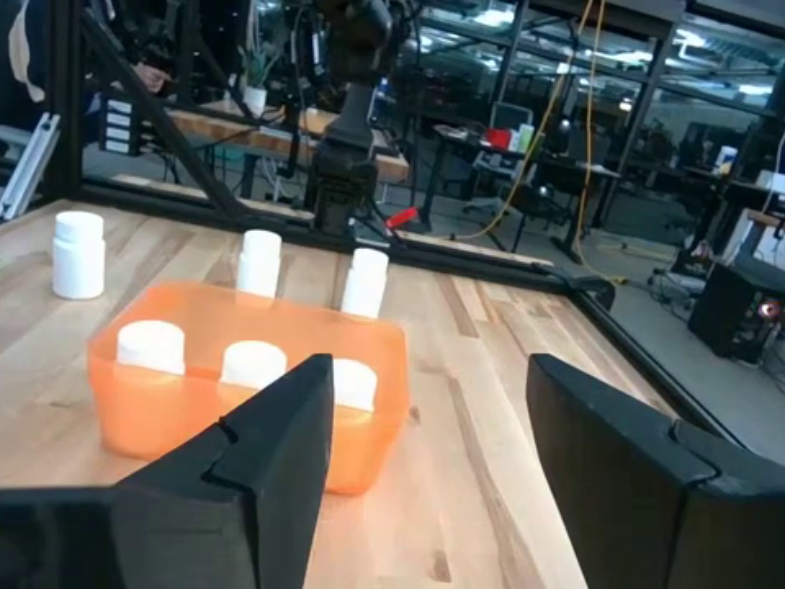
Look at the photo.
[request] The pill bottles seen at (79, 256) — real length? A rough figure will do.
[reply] Approximately 8 cm
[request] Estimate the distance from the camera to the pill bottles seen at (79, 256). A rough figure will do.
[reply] Approximately 46 cm
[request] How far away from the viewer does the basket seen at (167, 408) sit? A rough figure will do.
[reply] Approximately 30 cm
